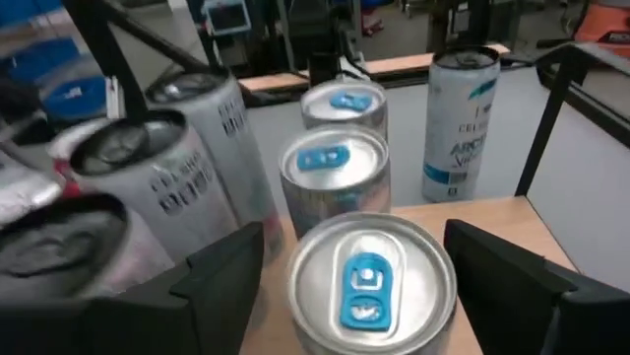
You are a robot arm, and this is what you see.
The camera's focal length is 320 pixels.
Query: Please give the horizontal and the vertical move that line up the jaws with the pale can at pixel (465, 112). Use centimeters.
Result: right: 12.0 and up: 1.3
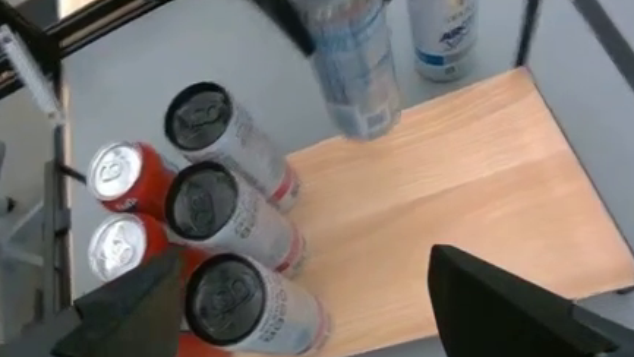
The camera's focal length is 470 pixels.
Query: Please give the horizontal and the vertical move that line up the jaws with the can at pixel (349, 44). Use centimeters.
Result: right: 4.7 and up: 3.6
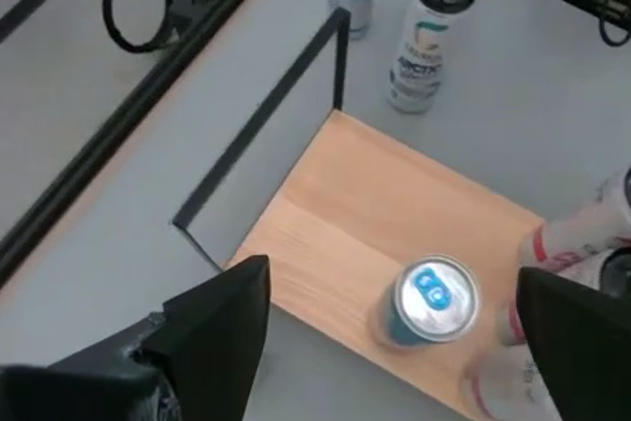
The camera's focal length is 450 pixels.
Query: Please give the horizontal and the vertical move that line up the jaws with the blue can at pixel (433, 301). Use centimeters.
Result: right: 3.7 and down: 8.7
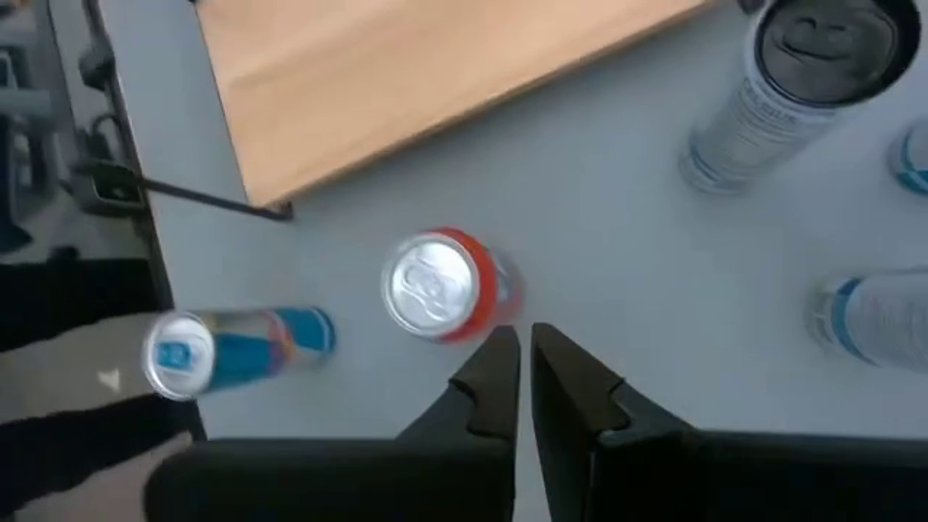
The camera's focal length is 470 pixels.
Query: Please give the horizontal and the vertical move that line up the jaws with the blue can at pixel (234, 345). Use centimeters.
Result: left: 15.4 and down: 9.2
